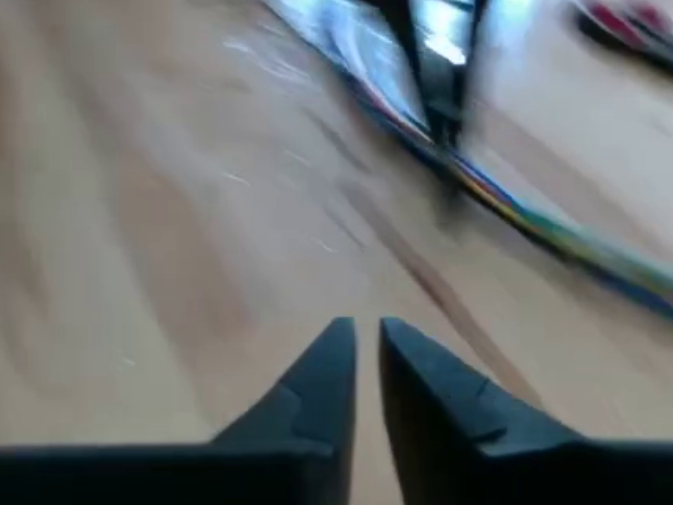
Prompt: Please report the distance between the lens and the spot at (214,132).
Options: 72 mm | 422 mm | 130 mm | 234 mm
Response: 234 mm

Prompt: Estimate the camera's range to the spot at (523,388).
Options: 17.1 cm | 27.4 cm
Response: 17.1 cm

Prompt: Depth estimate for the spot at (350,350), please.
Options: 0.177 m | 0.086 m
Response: 0.086 m

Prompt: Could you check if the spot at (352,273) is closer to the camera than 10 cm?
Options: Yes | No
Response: No

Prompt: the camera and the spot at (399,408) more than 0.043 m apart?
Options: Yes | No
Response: Yes

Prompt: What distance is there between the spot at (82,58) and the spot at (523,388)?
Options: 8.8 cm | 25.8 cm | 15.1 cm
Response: 25.8 cm

